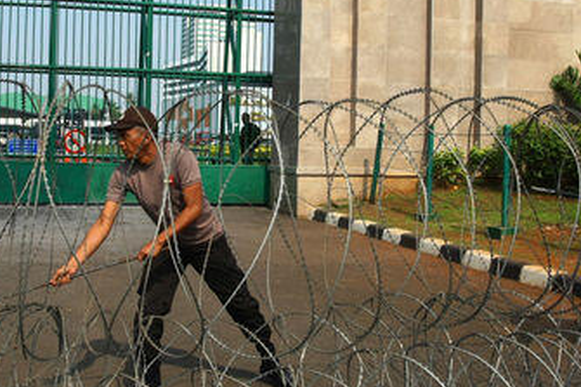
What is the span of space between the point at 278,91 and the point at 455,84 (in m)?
3.14

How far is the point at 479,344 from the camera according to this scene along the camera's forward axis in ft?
19.6

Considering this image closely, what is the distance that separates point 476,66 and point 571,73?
1888mm

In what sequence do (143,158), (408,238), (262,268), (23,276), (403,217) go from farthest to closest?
(403,217)
(408,238)
(262,268)
(143,158)
(23,276)

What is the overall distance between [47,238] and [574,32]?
10296mm

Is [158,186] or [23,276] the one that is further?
[158,186]

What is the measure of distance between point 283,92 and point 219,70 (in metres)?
1.30

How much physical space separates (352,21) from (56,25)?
16.6 ft

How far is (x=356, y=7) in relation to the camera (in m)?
14.2

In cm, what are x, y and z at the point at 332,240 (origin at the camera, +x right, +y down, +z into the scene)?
(56, 63, 1134)

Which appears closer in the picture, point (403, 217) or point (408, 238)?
point (408, 238)

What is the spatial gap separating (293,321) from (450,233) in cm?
515

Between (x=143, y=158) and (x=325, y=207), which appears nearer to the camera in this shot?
(x=143, y=158)

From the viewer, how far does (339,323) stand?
245 inches

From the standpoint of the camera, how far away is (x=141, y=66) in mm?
14424

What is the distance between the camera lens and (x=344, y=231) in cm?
1236

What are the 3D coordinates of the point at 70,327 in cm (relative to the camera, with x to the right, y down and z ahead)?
(-169, 102, 636)

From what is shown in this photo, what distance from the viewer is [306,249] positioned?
1077cm

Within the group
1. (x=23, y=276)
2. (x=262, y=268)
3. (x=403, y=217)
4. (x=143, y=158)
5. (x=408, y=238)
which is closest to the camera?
(x=23, y=276)

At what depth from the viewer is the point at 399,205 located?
14.2 meters

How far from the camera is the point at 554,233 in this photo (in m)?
11.3

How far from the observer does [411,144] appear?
1525 cm

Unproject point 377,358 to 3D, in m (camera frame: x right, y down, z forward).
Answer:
(0.47, 0.89, 4.57)
